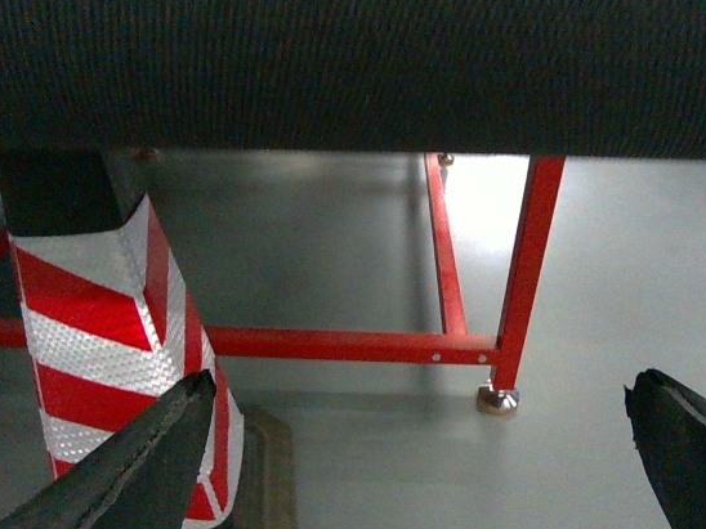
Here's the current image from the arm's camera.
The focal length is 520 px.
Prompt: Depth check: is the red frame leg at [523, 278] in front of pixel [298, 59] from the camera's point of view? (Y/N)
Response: N

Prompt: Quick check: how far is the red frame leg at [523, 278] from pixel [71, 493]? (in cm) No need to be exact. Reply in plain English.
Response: From the red frame leg at [523, 278] to pixel [71, 493] it is 80 centimeters.

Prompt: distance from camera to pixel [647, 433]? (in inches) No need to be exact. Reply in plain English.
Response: Pixel [647, 433] has a depth from the camera of 4 inches.

